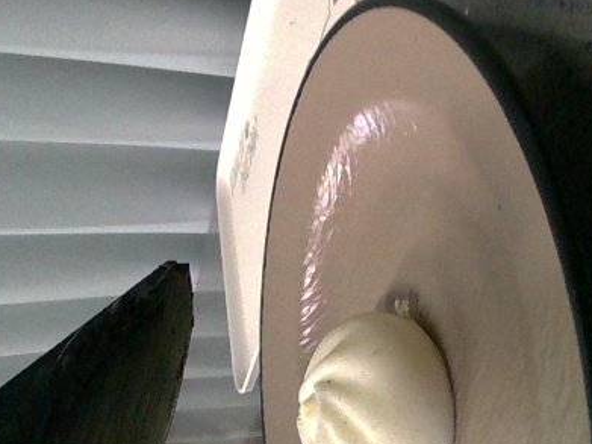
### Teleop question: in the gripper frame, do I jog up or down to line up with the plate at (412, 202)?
down

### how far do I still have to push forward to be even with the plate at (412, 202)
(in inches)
3.7 in

